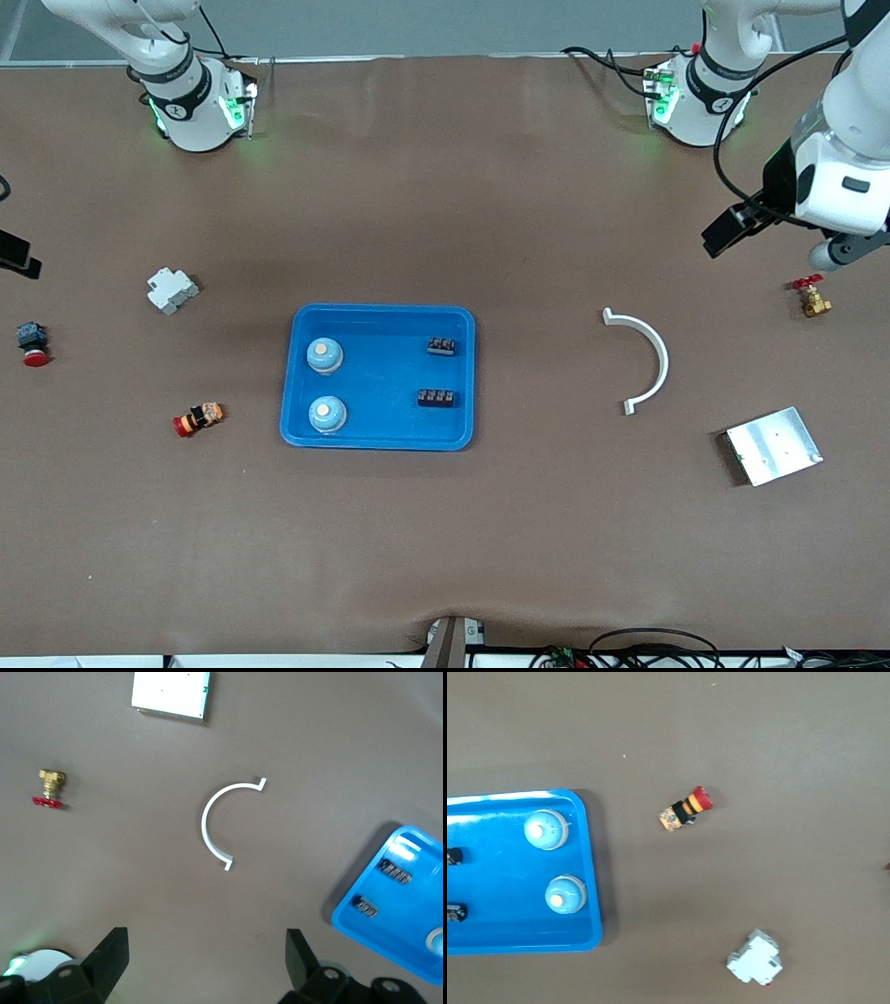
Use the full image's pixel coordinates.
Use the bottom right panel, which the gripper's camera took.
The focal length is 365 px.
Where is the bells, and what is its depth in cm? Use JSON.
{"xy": [547, 831], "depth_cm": 54.8}
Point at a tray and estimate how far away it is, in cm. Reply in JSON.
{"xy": [508, 936], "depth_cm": 63.3}
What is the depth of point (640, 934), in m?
0.618
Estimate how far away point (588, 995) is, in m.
0.656
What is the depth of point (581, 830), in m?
0.547
